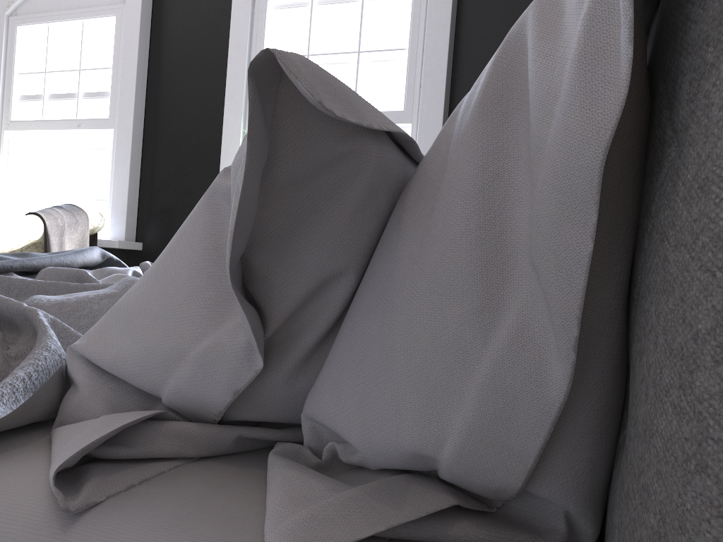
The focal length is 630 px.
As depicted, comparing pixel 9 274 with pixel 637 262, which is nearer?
pixel 637 262

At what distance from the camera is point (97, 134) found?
18.8 ft

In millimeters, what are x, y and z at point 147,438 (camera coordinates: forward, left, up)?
(641, 219, -159)

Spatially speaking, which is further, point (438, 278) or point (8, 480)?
point (8, 480)

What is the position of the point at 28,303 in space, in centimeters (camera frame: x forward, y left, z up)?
(114, 61, -4)

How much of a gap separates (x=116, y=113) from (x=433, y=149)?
5601 millimetres

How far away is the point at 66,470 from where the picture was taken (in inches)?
23.9

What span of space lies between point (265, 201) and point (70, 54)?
6.17m

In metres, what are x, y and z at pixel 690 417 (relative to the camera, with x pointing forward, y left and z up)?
(0.31, -0.16, -0.07)

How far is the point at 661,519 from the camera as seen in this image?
1.11ft

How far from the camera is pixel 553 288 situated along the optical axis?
0.43 meters

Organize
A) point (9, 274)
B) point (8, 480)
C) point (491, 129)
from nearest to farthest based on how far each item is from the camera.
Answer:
point (491, 129), point (8, 480), point (9, 274)

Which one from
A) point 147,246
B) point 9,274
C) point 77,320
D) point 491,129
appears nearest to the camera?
point 491,129

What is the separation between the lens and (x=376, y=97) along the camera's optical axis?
15.3ft

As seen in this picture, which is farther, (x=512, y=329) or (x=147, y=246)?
(x=147, y=246)

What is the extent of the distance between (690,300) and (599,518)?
0.28 metres

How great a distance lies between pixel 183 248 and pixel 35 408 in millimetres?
243

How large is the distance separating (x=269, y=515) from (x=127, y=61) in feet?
18.9

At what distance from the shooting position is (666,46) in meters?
0.41

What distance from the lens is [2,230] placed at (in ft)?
12.9

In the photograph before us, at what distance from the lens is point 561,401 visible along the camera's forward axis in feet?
1.47

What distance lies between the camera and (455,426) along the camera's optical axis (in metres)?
0.50

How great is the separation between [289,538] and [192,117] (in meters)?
5.37
